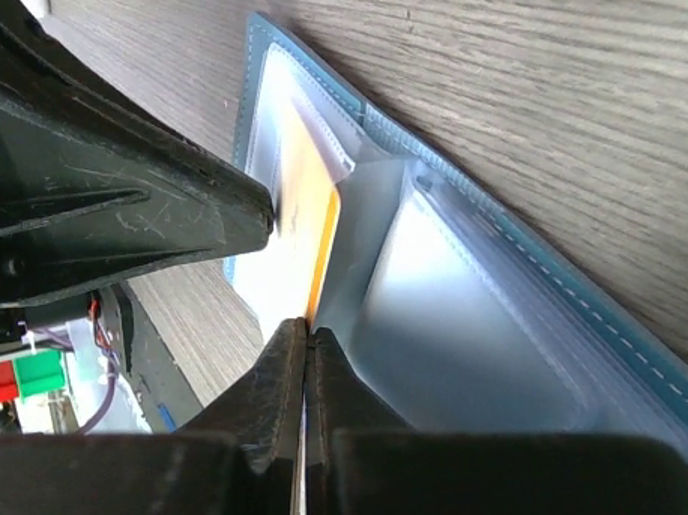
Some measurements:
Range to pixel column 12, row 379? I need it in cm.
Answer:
104.7
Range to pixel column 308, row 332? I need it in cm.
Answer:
13.6
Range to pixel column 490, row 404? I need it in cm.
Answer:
11.0
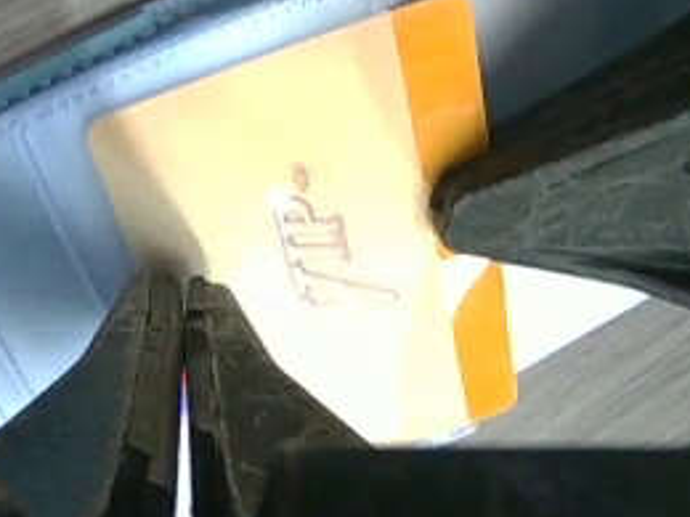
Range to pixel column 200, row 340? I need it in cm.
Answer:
11.2
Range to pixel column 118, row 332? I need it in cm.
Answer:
11.2
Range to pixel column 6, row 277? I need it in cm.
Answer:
14.0
